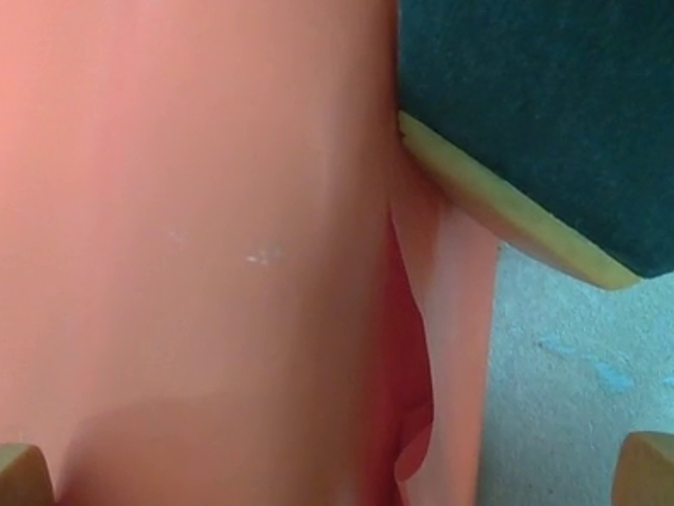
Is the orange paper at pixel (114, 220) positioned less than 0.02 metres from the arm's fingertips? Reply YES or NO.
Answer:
NO
